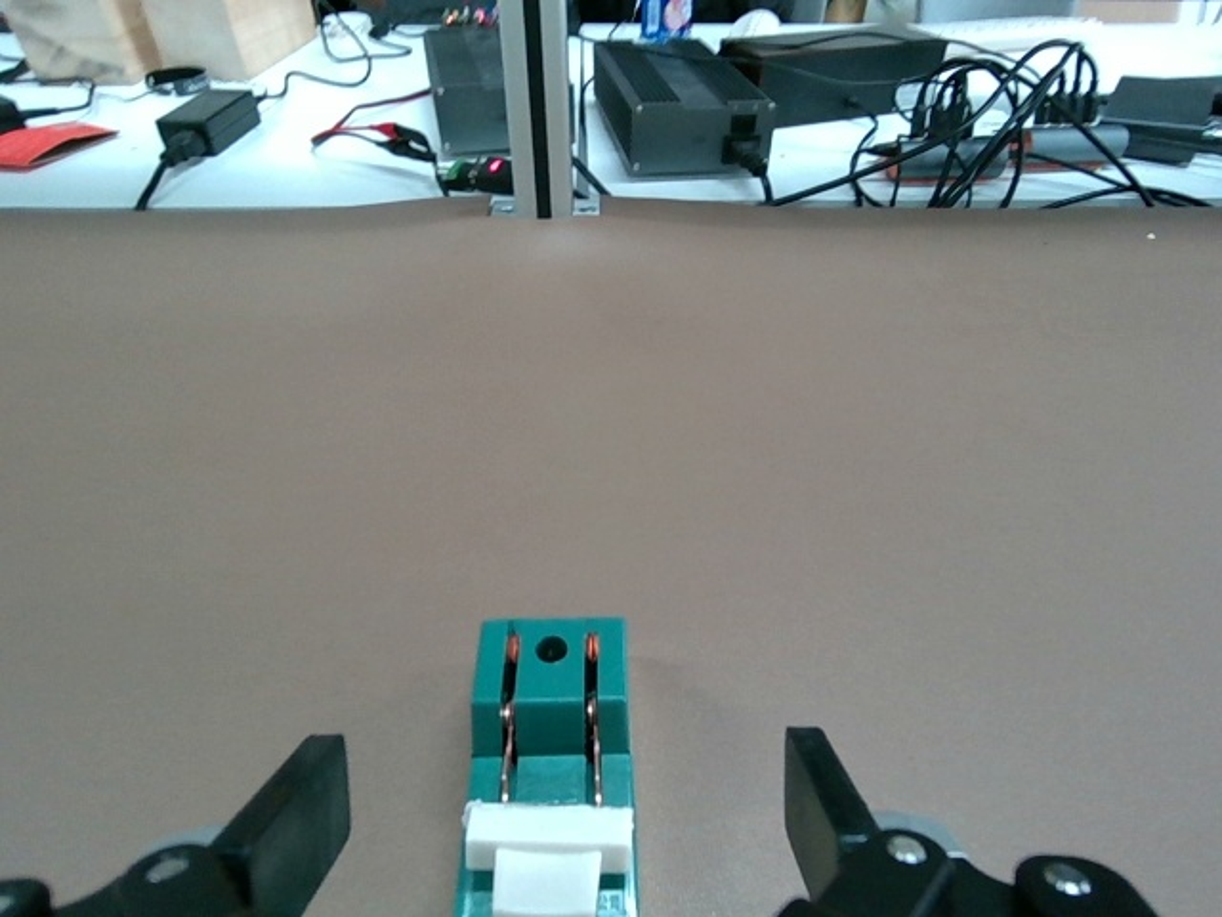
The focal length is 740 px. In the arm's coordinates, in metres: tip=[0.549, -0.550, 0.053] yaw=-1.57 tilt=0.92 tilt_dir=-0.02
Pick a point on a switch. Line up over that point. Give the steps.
Switch: at (550, 738)
Where the gripper would land: (574, 803)
Offset right in the picture ≈ -0.007 m
Offset up in the picture ≈ 0.015 m
Picture right, in the arm's axes = (cos(yaw), sin(yaw)) = (cos(-1.57), sin(-1.57)) = (0.001, -1.000)
Picture up, in the arm's axes = (-sin(yaw), cos(yaw)) = (1.000, 0.001)
Move = offset right × picture right + offset up × picture up = -0.007 × (0.001, -1.000) + 0.015 × (1.000, 0.001) = (0.015, 0.007) m
Goal = tip + move = (0.549, -0.550) + (0.015, 0.007) = (0.564, -0.543) m
Length of the move = √(0.015² + 0.007²) = 0.017 m
Lined up before the move (within 0.02 m)? 0.017 < 0.02, so yes
